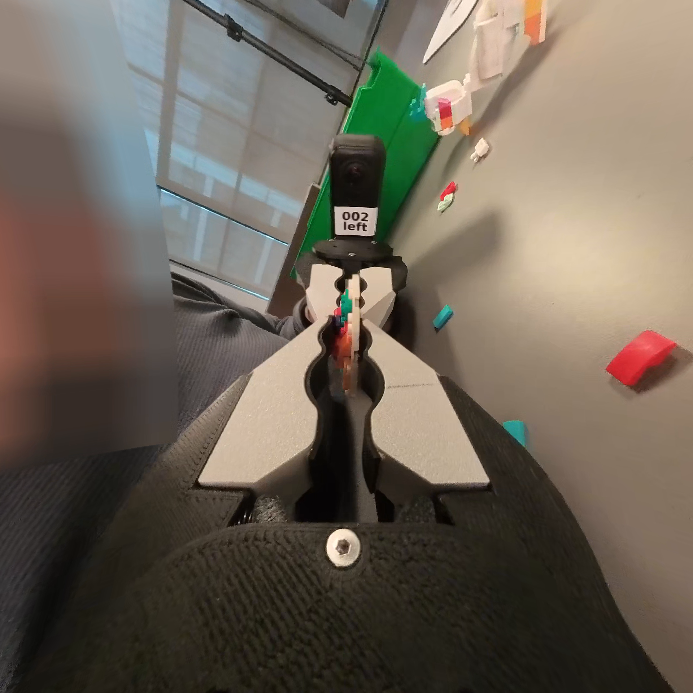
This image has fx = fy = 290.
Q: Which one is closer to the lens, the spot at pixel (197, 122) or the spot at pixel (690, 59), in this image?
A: spot at pixel (690, 59)
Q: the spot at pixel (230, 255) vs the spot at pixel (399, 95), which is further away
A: spot at pixel (230, 255)
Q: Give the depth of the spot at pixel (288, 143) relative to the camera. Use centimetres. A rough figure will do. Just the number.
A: 256
